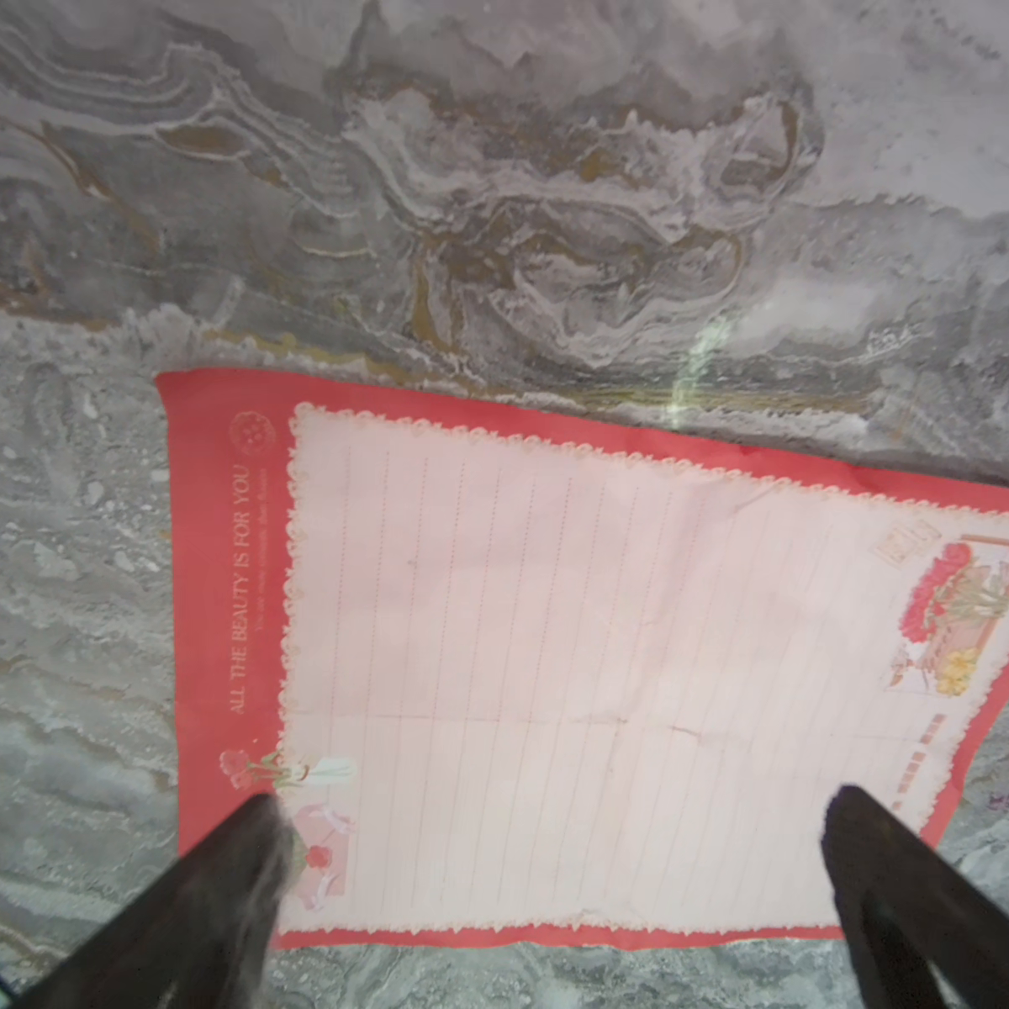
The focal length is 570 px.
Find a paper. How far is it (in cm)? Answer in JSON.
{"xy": [556, 649], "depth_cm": 16.2}
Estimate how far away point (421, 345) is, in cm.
13.2
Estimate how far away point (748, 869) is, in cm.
20.0
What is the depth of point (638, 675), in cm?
16.8
